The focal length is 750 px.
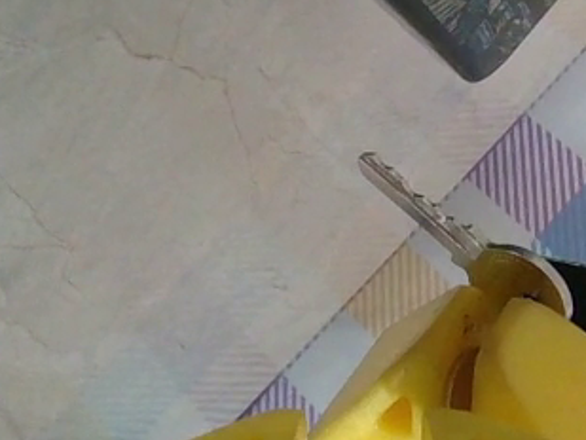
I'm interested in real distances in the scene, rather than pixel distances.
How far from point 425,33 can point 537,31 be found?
1.267 ft

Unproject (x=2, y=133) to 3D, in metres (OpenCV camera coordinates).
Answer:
(-0.084, -0.025, 0.222)

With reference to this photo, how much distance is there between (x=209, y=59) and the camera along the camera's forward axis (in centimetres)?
26.6

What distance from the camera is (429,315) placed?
107mm

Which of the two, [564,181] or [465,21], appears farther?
[564,181]

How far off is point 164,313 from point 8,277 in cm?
12.8

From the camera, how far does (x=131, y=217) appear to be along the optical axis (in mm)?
306

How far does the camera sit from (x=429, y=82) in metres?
0.43

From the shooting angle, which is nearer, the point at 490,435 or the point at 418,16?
the point at 490,435

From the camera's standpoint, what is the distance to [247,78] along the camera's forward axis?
0.29m

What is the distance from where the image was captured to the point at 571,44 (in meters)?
0.59

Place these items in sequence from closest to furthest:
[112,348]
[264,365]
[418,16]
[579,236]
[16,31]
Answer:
1. [418,16]
2. [16,31]
3. [112,348]
4. [264,365]
5. [579,236]

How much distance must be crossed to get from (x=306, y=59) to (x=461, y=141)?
287mm

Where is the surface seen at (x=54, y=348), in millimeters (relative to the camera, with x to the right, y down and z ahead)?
(-103, 55, 339)

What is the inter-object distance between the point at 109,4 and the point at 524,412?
169 millimetres

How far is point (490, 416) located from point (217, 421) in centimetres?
56.1

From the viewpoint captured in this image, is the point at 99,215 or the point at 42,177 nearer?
the point at 42,177

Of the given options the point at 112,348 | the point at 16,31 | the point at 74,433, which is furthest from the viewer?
the point at 74,433

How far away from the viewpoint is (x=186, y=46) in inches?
9.88

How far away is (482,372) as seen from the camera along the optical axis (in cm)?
9.6

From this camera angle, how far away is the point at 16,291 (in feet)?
0.94

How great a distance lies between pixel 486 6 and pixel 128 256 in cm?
20.4

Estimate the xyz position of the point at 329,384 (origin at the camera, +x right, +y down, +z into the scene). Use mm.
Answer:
(36, 156, 727)
